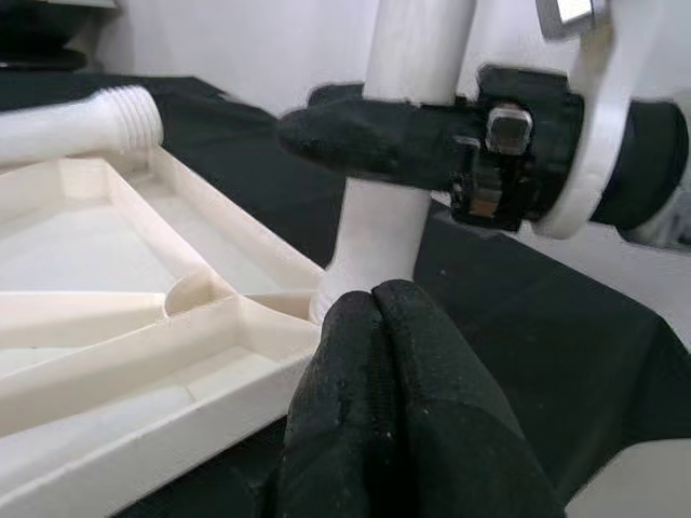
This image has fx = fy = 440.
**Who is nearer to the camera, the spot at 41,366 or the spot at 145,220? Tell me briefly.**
The spot at 41,366 is nearer.

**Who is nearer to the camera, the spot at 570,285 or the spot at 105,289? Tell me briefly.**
The spot at 105,289 is nearer.

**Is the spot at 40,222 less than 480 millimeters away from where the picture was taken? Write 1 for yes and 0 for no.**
1

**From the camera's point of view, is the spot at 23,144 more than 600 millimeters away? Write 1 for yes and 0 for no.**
0

